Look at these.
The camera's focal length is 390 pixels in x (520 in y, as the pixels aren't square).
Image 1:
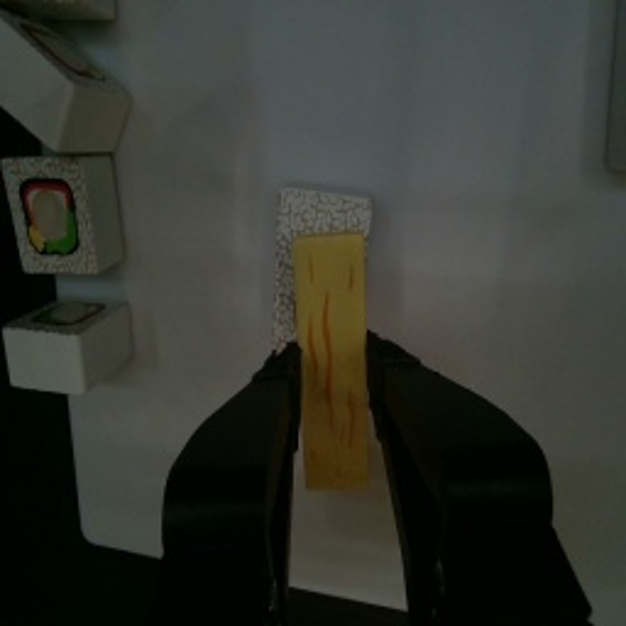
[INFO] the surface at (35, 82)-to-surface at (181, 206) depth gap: 4.1 centimeters
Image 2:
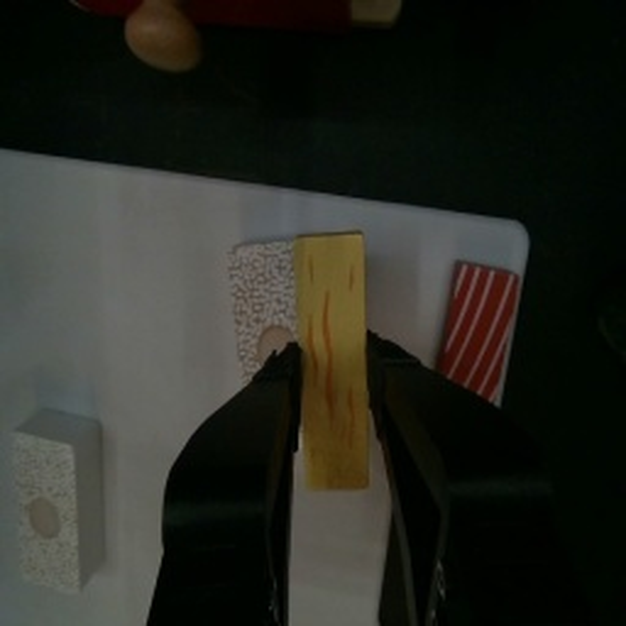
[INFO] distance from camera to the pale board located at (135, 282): 18.6 centimeters
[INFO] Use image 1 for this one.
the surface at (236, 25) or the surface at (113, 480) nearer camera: the surface at (236, 25)
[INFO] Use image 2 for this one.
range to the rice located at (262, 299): 17.6 centimeters
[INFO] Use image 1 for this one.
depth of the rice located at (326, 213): 15.2 centimeters
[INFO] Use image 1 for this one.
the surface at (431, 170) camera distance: 15.6 centimeters
